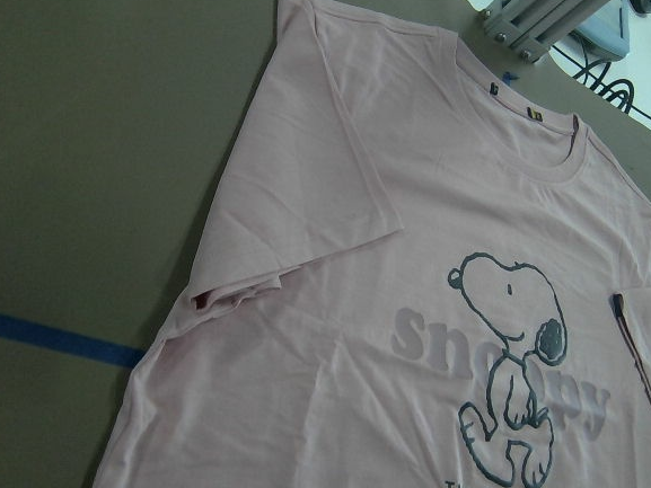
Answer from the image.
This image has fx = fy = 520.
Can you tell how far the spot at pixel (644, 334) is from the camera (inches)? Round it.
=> 18 inches.
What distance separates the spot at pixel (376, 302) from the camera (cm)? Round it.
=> I'd say 34 centimetres.
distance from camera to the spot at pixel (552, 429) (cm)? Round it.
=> Roughly 37 centimetres.
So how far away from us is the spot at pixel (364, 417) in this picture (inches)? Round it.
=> Roughly 12 inches.
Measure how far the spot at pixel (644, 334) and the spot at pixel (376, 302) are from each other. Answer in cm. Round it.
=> 29 centimetres or so.
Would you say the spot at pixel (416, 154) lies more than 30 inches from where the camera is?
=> no
